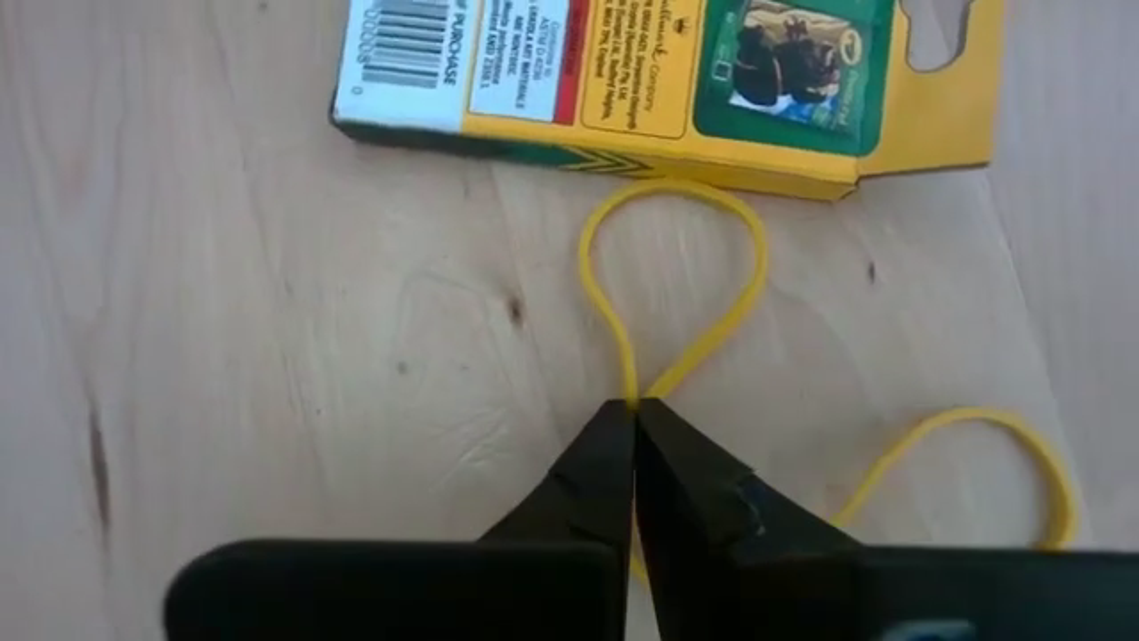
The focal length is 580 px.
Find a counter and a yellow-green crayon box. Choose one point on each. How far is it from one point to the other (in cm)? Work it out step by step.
Counter: at (267, 357), depth: about 10.7 cm
Yellow-green crayon box: at (677, 81), depth: about 9.6 cm
Offset in the image plane: about 8.8 cm
Depth offset = 10.7 - 9.6 = 1.1 cm
Straight-line distance = sqrt(offset in the image plane^2 + depth offset^2) = sqrt(8.8^2 + 1.1^2) = 8.9 cm
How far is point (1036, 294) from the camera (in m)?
0.104
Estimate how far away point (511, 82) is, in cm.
9.6
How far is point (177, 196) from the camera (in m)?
0.109
